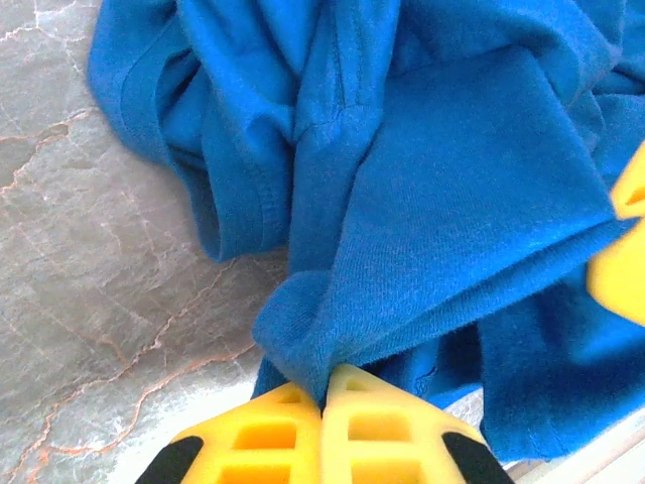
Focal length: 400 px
Guess how far pixel (240,78) is from the lens. Roughly is fine. Reply in plain English. 12 cm.
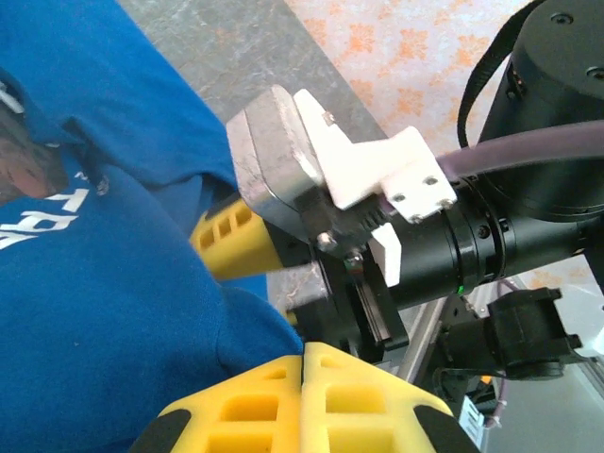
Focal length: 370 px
Guess how far pixel (139,125) is from the lens. Roughly is fine. Reply in plain English. 30 cm.
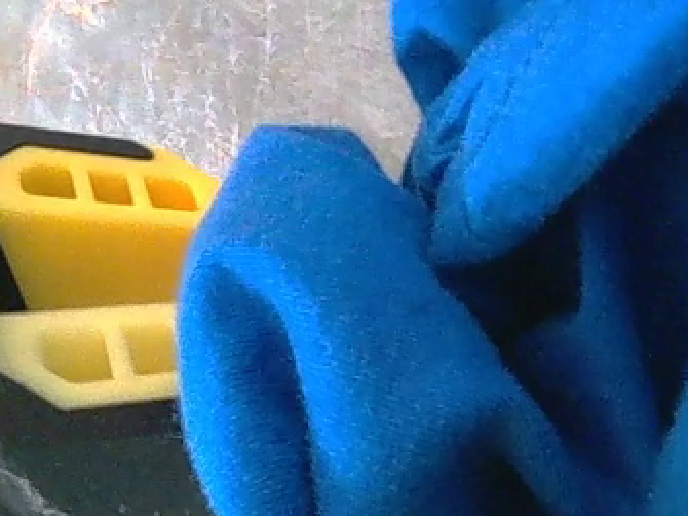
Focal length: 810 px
Guess how far pixel (204,295) is from the lens. Roughly is fine. Reply in plain English. 8 cm.
